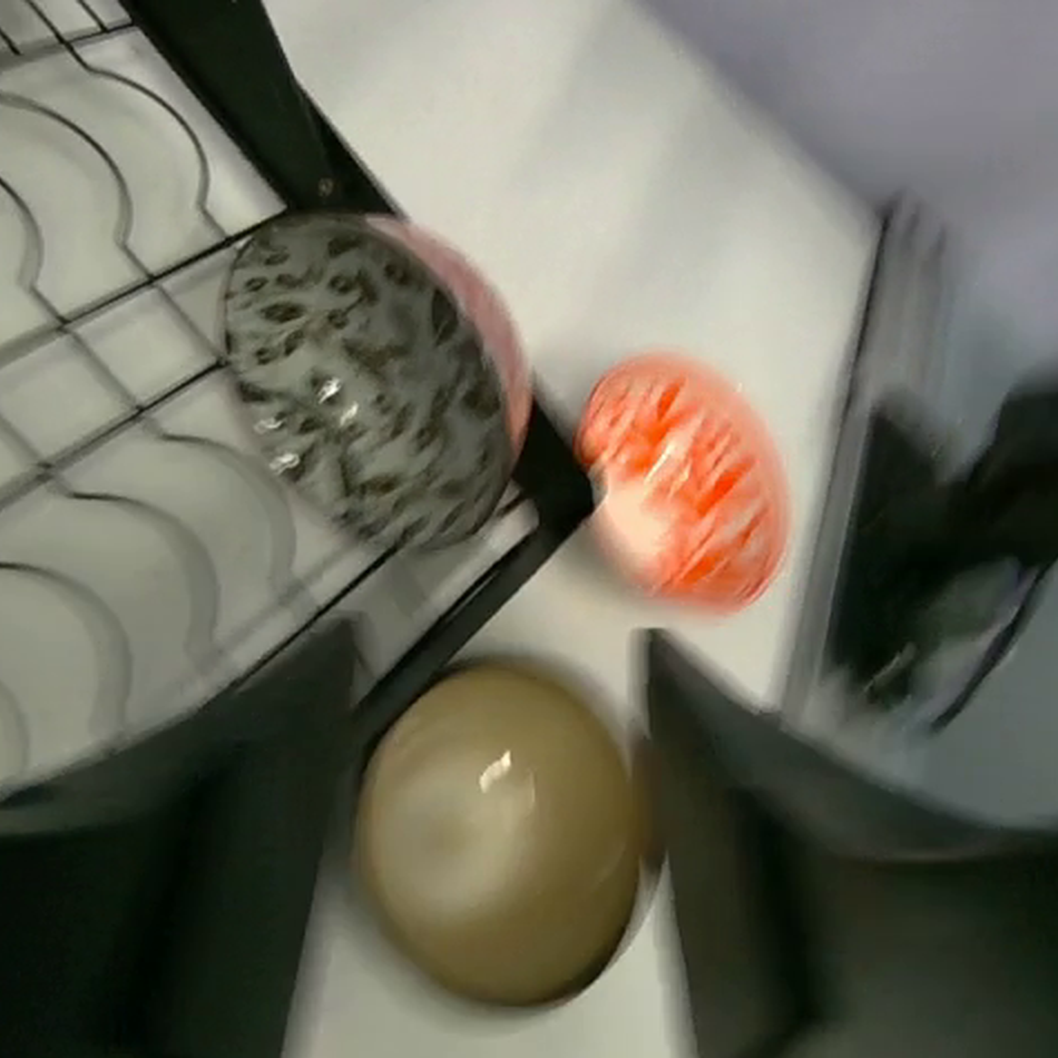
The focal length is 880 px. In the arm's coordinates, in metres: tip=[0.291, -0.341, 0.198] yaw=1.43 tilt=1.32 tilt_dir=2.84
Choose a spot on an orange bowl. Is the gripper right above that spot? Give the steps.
Orange bowl: pixel (693, 513)
Spot straight below the gripper: (254, 759)
Gap right in the picture ~ 0.189 m
Gap up in the picture ~ 0.130 m
Picture right, in the arm's axes = (cos(yaw), sin(yaw)) = (cos(1.43), sin(1.43)) = (0.140, 0.990)
Picture up, in the arm's axes = (-sin(yaw), cos(yaw)) = (-0.990, 0.140)
Move = gap right * picture right + gap up * picture up = 0.189 * (0.140, 0.990) + 0.130 * (-0.990, 0.140) = (-0.102, 0.205) m
Goal = tip + move = (0.291, -0.341) + (-0.102, 0.205) = (0.189, -0.136) m
Distance to move = sqrt((-0.102)**2 + 0.205**2) = 0.229 m
Lined up (within 0.02 m)? 0.229 >= 0.02, so no
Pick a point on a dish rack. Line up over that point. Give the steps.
Dish rack: pixel (70, 551)
Spot straight below the gripper: (254, 759)
Gap right in the picture ~ -0.066 m
Gap up in the picture ~ 0.056 m
Picture right, in the arm's axes = (cos(yaw), sin(yaw)) = (cos(1.43), sin(1.43)) = (0.140, 0.990)
Picture up, in the arm's axes = (-sin(yaw), cos(yaw)) = (-0.990, 0.140)
Move = gap right * picture right + gap up * picture up = -0.066 * (0.140, 0.990) + 0.056 * (-0.990, 0.140) = (-0.065, -0.058) m
Goal = tip + move = (0.291, -0.341) + (-0.065, -0.058) = (0.226, -0.399) m
Distance to move = sqrt((-0.065)**2 + (-0.058)**2) = 0.087 m
Lined up before the move (within 0.02 m)? 0.087 >= 0.02, so no
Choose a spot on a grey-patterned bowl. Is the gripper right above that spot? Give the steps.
Grey-patterned bowl: pixel (366, 379)
Spot straight below the gripper: (254, 759)
Gap right in the picture ~ 0.015 m
Gap up in the picture ~ 0.133 m
Picture right, in the arm's axes = (cos(yaw), sin(yaw)) = (cos(1.43), sin(1.43)) = (0.140, 0.990)
Picture up, in the arm's axes = (-sin(yaw), cos(yaw)) = (-0.990, 0.140)
Move = gap right * picture right + gap up * picture up = 0.015 * (0.140, 0.990) + 0.133 * (-0.990, 0.140) = (-0.130, 0.033) m
Goal = tip + move = (0.291, -0.341) + (-0.130, 0.033) = (0.161, -0.308) m
Distance to move = sqrt((-0.130)**2 + 0.033**2) = 0.134 m
Lined up (within 0.02 m)? 0.134 >= 0.02, so no
